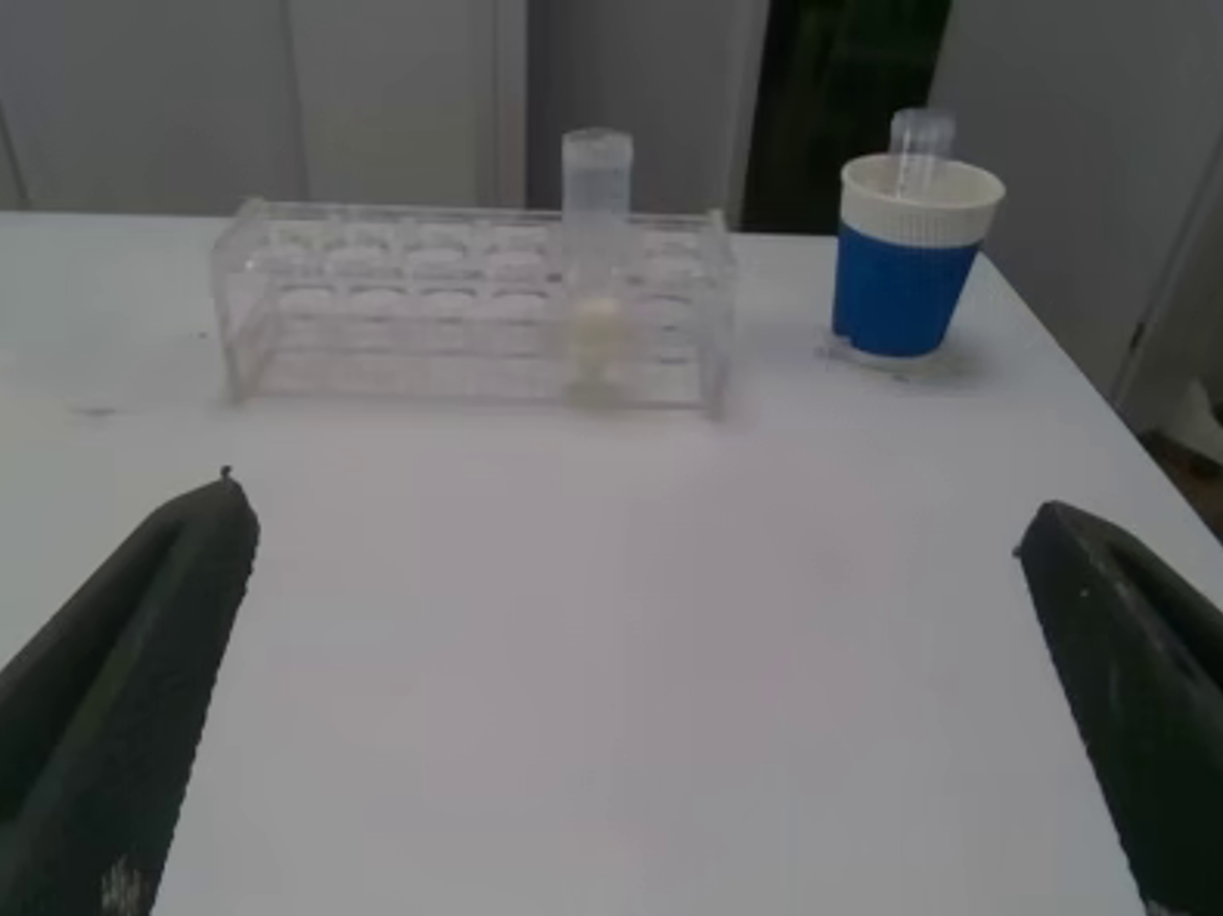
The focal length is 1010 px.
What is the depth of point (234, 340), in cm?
47.0
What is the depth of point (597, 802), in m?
0.31
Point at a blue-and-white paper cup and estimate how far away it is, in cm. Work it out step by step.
Position in the image: (911, 237)
Edges: (838, 256), (971, 268)
Size in the image = √((971 - 838)² + (268 - 256)²) = 134 px
True size ≈ 6.4 cm
Depth = focal length × true size / size in the image = 1010 × 6.4 / 134 = 48.2 cm
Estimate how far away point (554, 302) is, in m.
0.48
